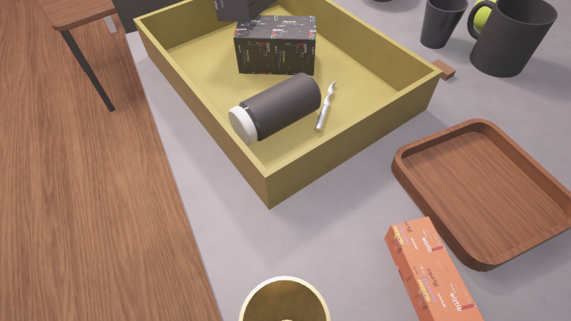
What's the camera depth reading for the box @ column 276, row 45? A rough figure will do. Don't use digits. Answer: Fifty-four centimetres.
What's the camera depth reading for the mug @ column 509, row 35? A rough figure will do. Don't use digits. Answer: Fifty-two centimetres.
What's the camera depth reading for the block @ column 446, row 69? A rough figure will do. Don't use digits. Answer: Fifty-eight centimetres.
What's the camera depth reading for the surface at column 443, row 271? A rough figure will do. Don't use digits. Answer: Thirty-five centimetres.
